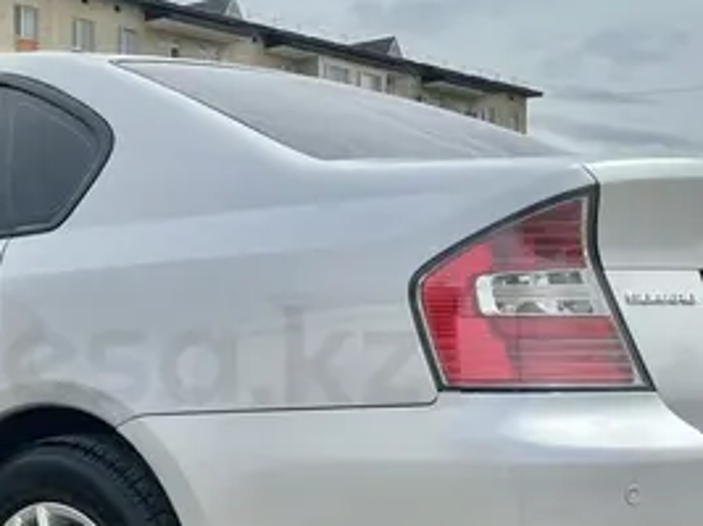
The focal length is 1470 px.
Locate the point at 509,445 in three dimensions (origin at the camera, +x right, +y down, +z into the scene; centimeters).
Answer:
(25, 30, 243)

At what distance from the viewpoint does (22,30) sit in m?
50.1

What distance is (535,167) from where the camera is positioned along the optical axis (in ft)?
8.69

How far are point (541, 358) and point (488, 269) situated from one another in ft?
0.57

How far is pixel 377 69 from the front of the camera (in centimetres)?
6246

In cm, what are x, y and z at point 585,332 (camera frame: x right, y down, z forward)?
(39, 12, 257)

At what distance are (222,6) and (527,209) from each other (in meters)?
55.1

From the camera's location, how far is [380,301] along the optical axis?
255cm

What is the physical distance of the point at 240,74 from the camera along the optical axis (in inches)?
140

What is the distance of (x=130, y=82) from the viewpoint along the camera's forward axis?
10.5ft

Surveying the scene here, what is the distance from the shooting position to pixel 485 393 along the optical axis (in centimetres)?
248

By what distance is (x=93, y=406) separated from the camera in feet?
9.16

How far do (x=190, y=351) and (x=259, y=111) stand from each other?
69 centimetres

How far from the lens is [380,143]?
10.2 ft

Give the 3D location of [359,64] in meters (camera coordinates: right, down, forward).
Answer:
(0.22, -8.12, 61.84)
